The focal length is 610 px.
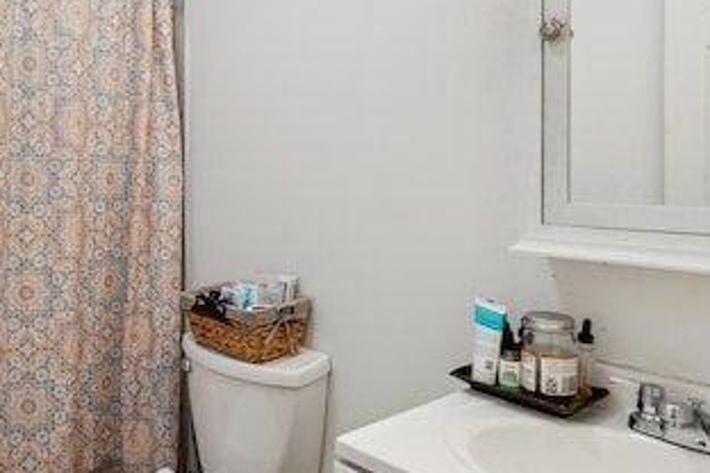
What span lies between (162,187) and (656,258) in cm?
125

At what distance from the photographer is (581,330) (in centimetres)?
116

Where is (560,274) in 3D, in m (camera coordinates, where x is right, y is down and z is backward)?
(0.33, 0.05, -1.17)

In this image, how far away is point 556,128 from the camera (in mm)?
1100

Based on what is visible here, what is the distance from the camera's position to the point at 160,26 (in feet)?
5.68

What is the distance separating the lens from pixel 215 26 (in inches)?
66.7

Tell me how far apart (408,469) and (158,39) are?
142cm

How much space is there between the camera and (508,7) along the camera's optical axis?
1.18 meters

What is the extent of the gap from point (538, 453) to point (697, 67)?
0.62 meters

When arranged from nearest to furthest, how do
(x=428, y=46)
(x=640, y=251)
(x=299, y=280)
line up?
(x=640, y=251), (x=428, y=46), (x=299, y=280)

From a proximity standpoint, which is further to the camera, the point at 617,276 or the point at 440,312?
the point at 440,312

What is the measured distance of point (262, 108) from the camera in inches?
62.9

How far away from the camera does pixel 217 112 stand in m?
1.73

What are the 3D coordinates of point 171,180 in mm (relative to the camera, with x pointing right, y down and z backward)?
(-563, -169, -1771)

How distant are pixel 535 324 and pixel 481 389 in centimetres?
15

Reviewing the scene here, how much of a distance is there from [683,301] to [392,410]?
604mm

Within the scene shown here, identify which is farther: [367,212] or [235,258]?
[235,258]

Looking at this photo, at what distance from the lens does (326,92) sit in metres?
1.45

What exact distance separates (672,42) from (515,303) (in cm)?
50

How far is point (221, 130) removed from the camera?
1.72m

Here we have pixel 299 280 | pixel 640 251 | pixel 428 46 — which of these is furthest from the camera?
pixel 299 280

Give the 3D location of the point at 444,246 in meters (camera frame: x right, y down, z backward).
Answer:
(0.16, 0.01, -1.31)
